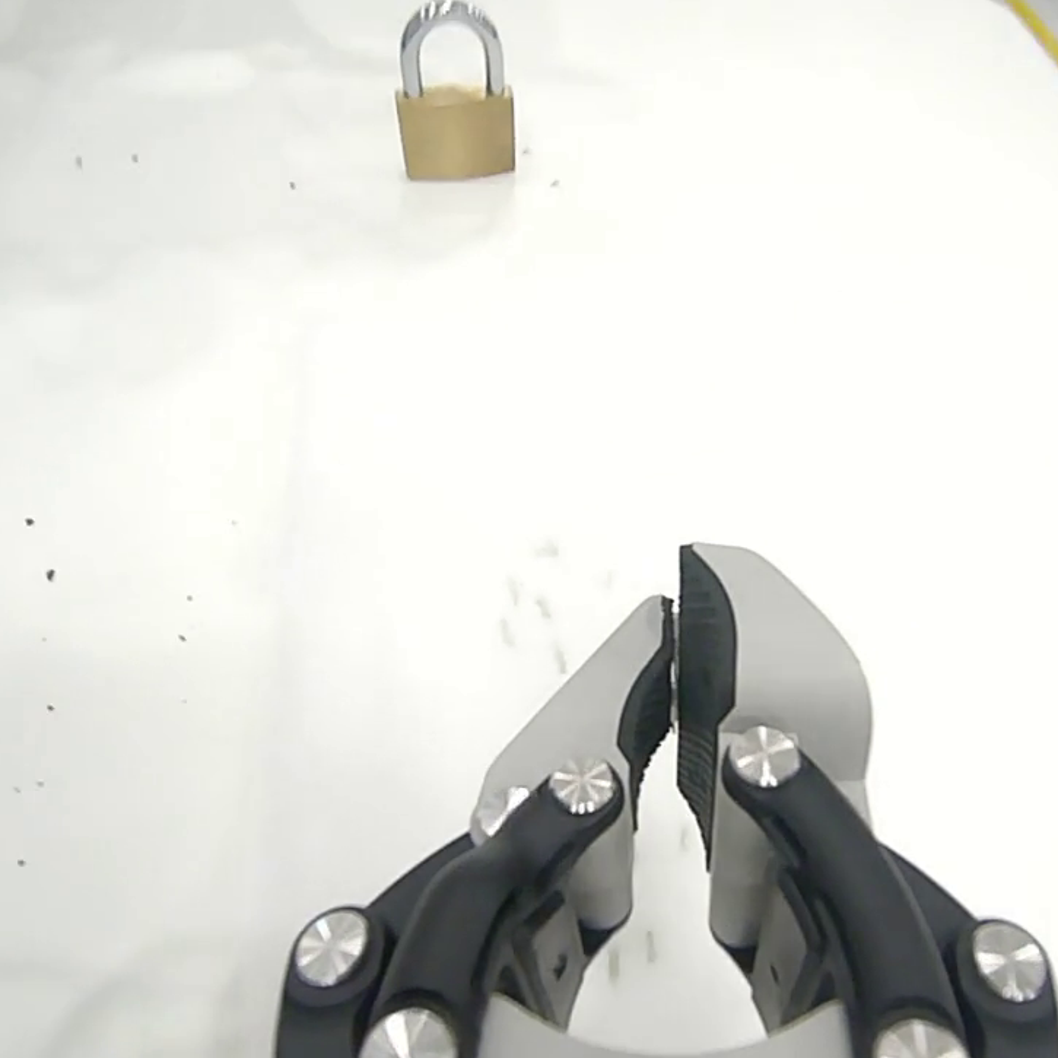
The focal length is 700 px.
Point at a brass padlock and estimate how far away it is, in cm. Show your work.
Position in the image: (458, 132)
Edge pixels: (396, 95), (505, 83)
Size in pixels = sqrt((505 - 396)^2 + (95 - 83)^2) = 110 px
Actual size: about 4.3 cm
Distance from the camera = focal length * actual size / size in pixels = 700 * 4.3 / 110 = 27.4 cm
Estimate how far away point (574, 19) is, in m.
0.352
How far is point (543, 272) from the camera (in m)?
0.266
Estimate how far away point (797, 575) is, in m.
0.220
